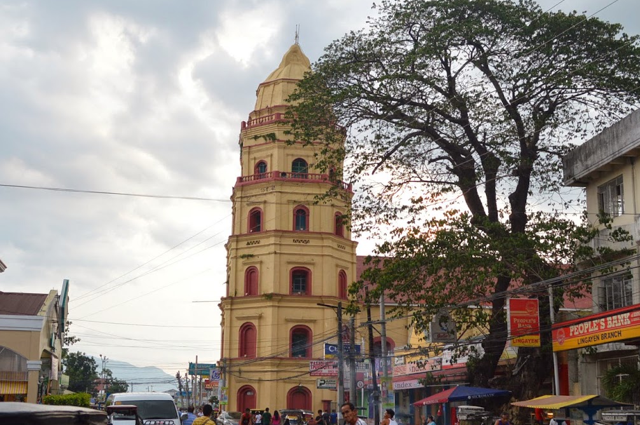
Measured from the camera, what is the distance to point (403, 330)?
220 feet

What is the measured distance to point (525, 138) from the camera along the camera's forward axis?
29.1 m

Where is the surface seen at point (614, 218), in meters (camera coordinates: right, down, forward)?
(9.76, 0.20, 28.12)

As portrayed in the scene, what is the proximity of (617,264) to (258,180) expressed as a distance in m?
40.1

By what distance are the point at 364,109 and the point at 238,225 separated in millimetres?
35539

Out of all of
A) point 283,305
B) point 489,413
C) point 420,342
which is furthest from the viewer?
point 283,305

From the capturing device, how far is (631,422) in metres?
20.6

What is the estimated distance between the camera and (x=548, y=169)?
30160 millimetres

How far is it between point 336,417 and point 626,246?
940 inches

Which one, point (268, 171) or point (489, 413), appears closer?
point (489, 413)

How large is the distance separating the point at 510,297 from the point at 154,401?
11868 millimetres

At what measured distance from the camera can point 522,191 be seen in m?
29.7

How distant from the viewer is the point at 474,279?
89.7 ft

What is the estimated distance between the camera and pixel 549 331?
29474 mm

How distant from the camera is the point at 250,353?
204ft

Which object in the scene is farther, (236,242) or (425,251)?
(236,242)

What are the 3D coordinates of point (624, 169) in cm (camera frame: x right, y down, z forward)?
(1001, -141, 2797)

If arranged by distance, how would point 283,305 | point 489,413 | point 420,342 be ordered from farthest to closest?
point 283,305
point 420,342
point 489,413

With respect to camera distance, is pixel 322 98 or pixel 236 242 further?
pixel 236 242

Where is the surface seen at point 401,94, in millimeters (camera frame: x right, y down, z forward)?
(2825, -4088, 29345)

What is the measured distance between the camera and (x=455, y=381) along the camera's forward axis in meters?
40.7

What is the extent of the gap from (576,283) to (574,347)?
2.88 m

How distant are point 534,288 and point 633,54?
8700 mm
